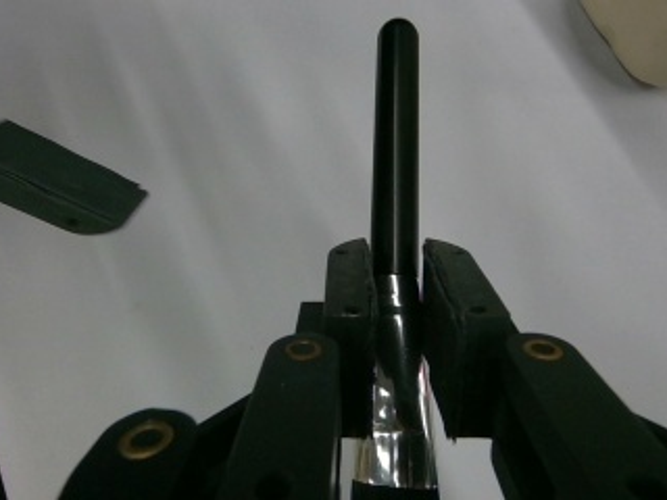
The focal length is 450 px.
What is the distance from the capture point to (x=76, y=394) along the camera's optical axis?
7.41 inches

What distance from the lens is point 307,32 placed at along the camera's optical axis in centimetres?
21.9

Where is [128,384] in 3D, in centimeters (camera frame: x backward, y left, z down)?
(-18.7, 8.3, 5.5)

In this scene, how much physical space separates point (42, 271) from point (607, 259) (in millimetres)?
241

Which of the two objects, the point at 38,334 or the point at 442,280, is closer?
the point at 442,280

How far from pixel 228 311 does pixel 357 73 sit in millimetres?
123

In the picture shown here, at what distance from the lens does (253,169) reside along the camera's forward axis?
20.5cm

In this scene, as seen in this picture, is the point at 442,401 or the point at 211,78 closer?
the point at 442,401

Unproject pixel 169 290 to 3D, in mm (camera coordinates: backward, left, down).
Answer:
(-195, 69, 17)

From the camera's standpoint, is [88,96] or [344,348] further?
[88,96]

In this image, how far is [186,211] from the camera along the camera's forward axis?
0.665 feet

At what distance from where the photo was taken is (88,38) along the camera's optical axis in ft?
0.750

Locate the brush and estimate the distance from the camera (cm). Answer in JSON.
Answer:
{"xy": [394, 134], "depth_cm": 9.4}

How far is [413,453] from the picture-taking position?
7.8cm

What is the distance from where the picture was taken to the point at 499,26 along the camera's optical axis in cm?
21.0

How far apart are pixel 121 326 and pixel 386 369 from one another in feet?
0.483

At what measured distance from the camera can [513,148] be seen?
19.6 centimetres

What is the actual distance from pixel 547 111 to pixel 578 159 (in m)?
0.026
